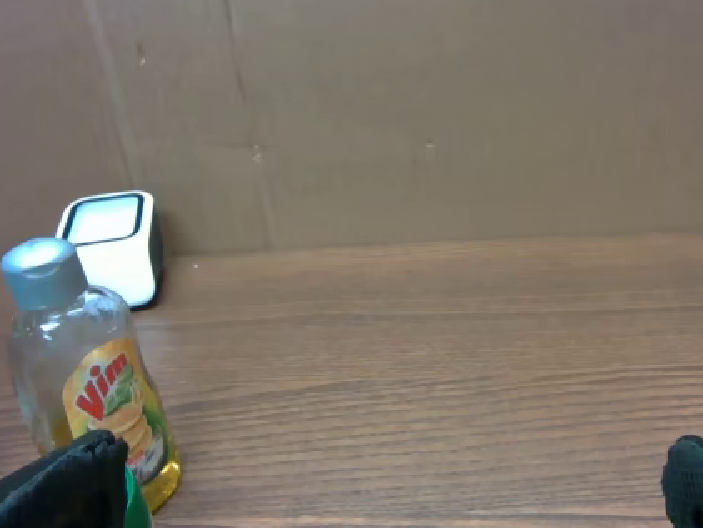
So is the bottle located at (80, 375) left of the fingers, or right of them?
Left
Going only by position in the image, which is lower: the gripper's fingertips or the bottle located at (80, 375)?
The gripper's fingertips
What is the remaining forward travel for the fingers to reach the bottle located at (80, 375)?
14.3 cm
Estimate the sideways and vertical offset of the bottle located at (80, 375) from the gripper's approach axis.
Left: 16.0 cm and down: 8.8 cm
